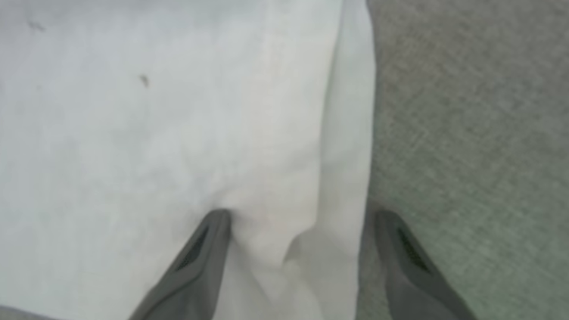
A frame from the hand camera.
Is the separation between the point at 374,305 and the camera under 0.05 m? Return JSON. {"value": false}
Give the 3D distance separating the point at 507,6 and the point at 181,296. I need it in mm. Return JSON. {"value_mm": 98}
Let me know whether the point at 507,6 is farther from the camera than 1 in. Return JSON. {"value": true}
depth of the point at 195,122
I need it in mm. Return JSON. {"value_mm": 94}
